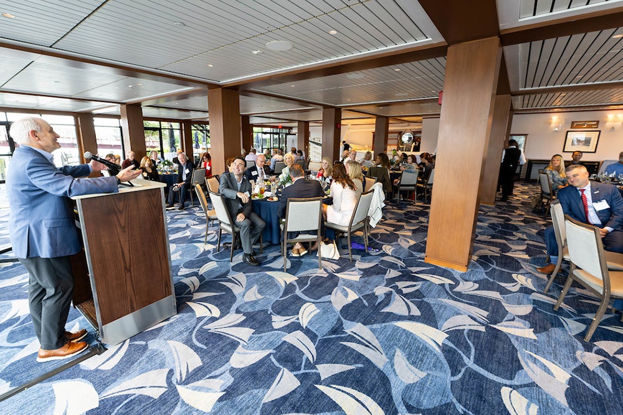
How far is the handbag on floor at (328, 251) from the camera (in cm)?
398.8
